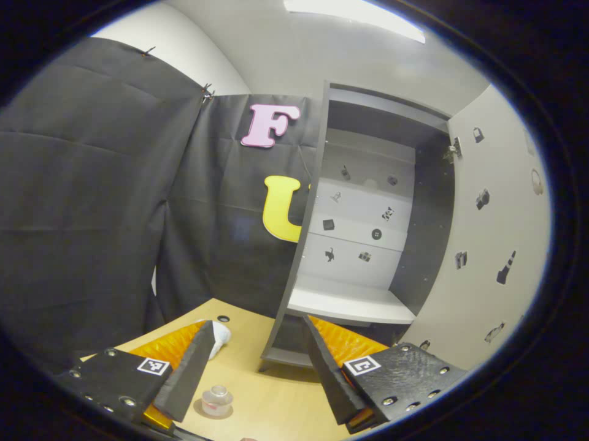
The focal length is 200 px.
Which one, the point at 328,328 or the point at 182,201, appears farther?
the point at 182,201

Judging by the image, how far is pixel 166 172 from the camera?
0.879 meters

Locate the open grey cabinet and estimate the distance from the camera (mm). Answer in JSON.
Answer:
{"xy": [357, 257], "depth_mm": 693}

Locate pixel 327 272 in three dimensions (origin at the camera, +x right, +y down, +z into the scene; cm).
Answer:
(13.0, 21.9, 70.3)

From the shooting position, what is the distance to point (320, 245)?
28.01 inches

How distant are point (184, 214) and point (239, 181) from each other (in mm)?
362

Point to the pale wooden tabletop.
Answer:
(259, 392)

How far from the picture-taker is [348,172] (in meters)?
0.718

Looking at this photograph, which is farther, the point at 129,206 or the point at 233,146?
the point at 233,146

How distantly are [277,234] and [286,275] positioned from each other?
22.3 cm

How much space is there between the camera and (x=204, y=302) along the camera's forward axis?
906 mm

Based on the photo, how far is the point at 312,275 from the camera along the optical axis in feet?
2.304

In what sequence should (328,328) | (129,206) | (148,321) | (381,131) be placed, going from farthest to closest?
1. (148,321)
2. (129,206)
3. (381,131)
4. (328,328)

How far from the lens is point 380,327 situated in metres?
0.570

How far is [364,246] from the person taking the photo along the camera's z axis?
692mm

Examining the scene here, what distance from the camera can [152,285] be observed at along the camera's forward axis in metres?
0.902

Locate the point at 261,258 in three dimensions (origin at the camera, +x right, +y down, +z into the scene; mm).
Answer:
(-156, 205, 909)

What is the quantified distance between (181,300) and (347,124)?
1283mm

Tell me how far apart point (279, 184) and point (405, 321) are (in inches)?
32.54
